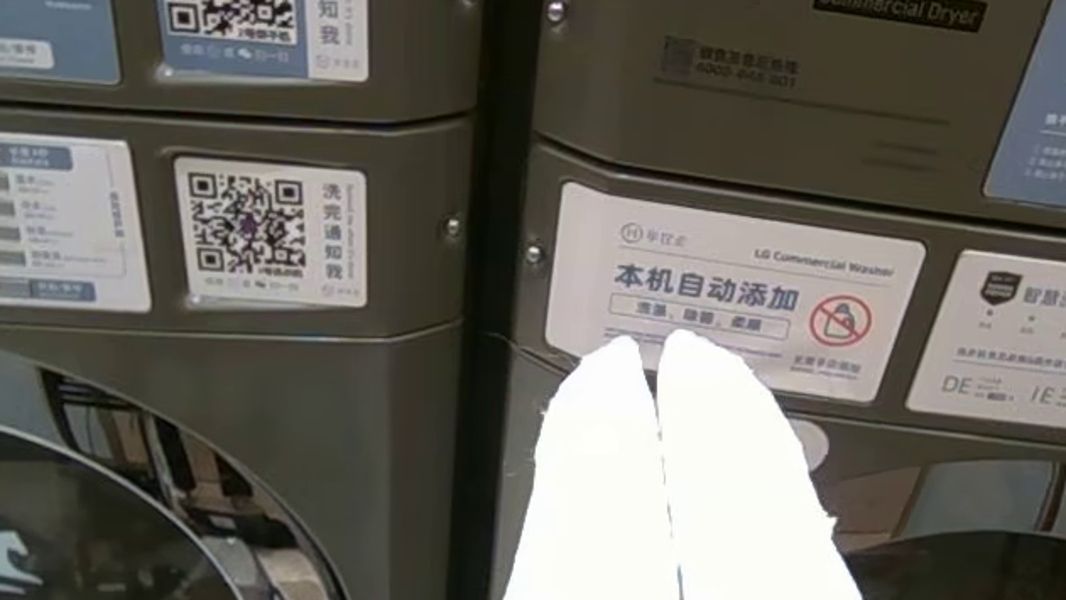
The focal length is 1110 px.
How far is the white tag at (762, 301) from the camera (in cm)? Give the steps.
Actual span ≈ 18.7 cm
Opposite edges: (554, 266), (899, 324)
Apparent span = √((899 − 554)² + (324 − 266)²) = 350 px
Distance from the camera = focal length × actual span ÷ apparent span = 1110 × 18.7 ÷ 350 = 59.3 cm
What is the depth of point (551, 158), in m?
0.57
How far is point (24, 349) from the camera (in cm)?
63.2
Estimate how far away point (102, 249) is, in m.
0.59
